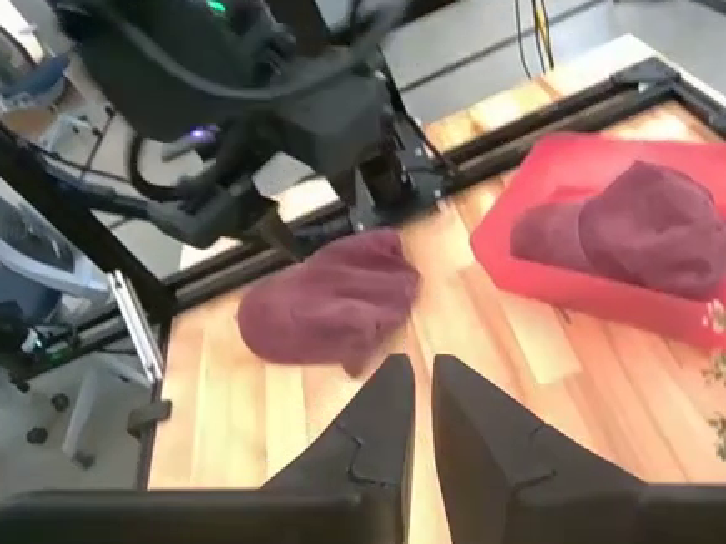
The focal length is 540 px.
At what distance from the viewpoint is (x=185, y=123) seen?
0.861 ft

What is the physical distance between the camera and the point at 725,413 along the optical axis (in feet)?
1.333

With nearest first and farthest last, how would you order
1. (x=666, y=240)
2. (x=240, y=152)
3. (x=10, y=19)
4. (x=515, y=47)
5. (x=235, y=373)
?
(x=240, y=152) < (x=666, y=240) < (x=235, y=373) < (x=515, y=47) < (x=10, y=19)

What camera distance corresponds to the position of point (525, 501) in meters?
0.056

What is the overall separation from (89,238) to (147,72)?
1.689 feet

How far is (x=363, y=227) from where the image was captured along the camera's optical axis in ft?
2.322

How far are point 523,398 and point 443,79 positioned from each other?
8.202ft

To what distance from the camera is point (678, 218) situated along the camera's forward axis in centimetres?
44.4

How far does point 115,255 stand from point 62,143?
4.467m

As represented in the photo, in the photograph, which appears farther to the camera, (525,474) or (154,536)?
(525,474)

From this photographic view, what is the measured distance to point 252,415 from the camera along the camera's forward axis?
59.8cm

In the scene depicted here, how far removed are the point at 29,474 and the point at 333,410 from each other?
78.50 inches

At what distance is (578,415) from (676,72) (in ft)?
1.554

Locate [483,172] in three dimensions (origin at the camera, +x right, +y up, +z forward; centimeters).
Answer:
(15.6, 12.9, 70.1)

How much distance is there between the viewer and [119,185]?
687 mm

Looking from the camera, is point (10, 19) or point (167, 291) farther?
point (10, 19)

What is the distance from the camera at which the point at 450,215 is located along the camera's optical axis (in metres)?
0.686

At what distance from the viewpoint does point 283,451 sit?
548mm

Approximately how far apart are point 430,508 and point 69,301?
1604mm

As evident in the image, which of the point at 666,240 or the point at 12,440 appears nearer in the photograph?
the point at 666,240

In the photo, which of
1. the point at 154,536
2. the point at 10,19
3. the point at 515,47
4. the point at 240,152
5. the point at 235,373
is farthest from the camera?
the point at 10,19

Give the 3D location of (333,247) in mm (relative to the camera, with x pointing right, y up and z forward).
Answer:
(-35, 29, 650)

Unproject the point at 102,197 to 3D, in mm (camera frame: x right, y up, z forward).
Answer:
(-314, 90, 656)
